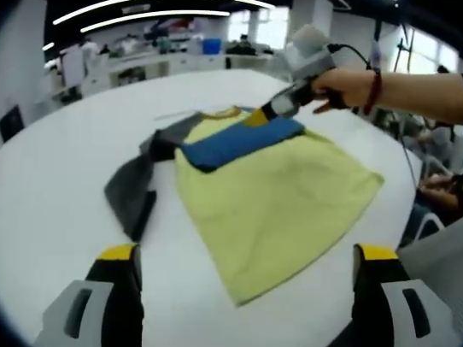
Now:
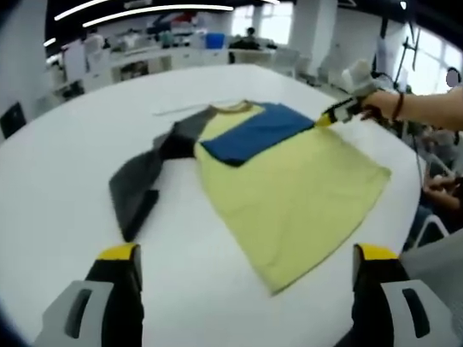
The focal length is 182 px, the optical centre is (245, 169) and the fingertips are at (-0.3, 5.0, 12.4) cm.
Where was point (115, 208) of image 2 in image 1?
[114, 211]
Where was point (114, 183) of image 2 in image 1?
[110, 188]
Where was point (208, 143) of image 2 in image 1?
[187, 149]
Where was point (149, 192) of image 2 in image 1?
[149, 193]
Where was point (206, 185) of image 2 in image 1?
[182, 191]
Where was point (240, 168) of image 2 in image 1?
[217, 174]
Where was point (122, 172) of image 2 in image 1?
[116, 177]
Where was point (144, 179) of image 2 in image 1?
[140, 182]
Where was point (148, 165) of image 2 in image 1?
[142, 168]
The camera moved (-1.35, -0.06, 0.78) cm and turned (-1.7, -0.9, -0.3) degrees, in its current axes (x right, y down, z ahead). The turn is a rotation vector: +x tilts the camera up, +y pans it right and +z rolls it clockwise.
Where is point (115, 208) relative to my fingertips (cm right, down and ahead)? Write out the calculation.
Same point in image 1: (114, 211)
Lens distortion: too large to triangulate
Depth: about 19.4 cm
Right of the camera: about -17.3 cm
Down from the camera: about 5.2 cm
From the fingertips = (right, down, depth) - fingertips = (-17.3, 5.2, 19.4) - (-0.3, 5.0, 12.4) = (-17.0, 0.2, 7.0) cm
If I closed now, would that point be between the fingertips? no
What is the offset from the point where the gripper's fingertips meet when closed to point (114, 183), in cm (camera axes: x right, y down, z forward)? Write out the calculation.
Same point in image 1: (110, 188)
Lens distortion: too large to triangulate
Depth: about 22.6 cm
Right of the camera: about -20.0 cm
Down from the camera: about 2.1 cm
From the fingertips = (right, down, depth) - fingertips = (-20.0, 2.1, 22.6) - (-0.3, 5.0, 12.4) = (-19.7, -2.9, 10.2) cm
If I closed now, would that point be between the fingertips? no
